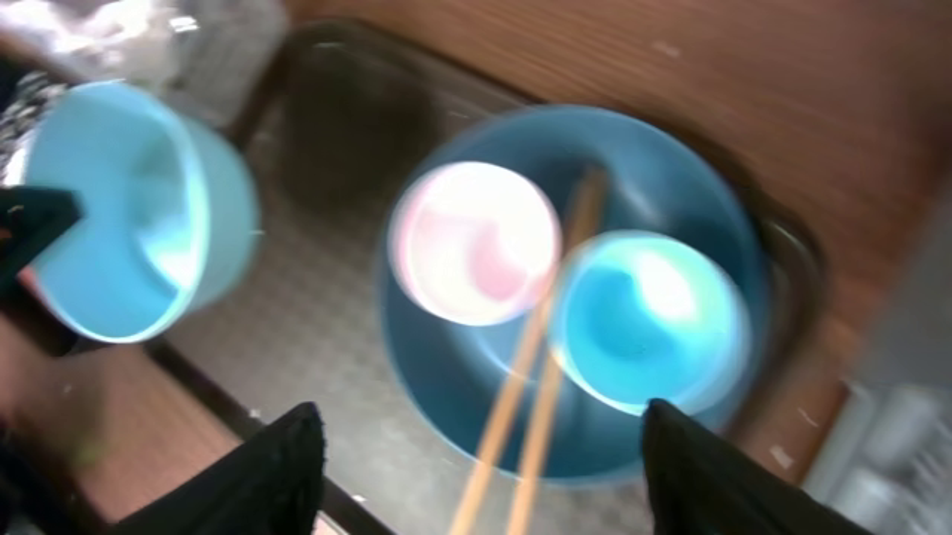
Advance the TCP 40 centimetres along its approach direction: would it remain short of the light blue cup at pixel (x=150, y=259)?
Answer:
nope
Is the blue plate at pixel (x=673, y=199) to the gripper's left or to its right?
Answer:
right
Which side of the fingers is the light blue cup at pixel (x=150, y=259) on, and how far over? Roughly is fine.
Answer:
18 centimetres left
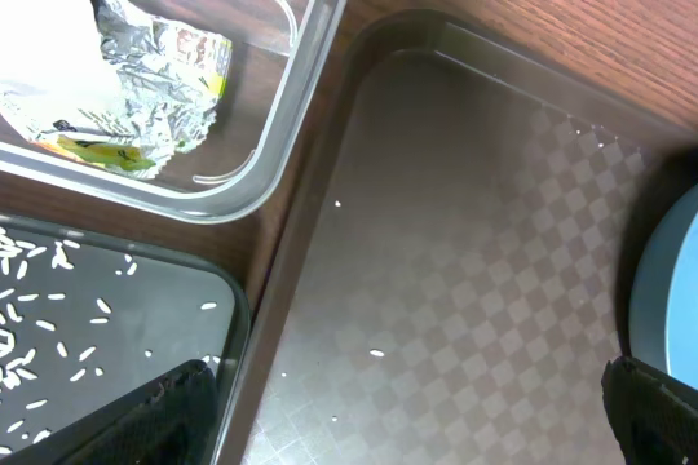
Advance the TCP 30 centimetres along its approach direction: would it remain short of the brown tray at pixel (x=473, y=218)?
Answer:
nope
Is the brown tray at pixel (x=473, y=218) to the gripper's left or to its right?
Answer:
right
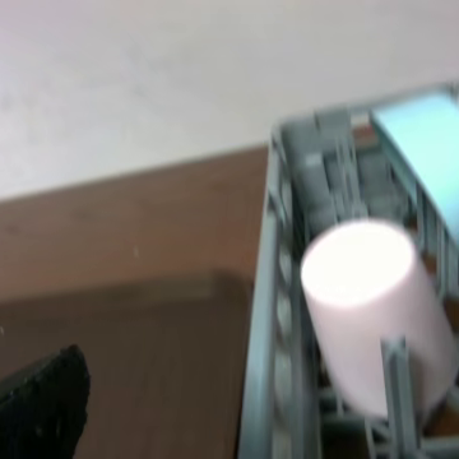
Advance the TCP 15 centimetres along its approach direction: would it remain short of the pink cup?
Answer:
nope
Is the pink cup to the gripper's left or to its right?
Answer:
right
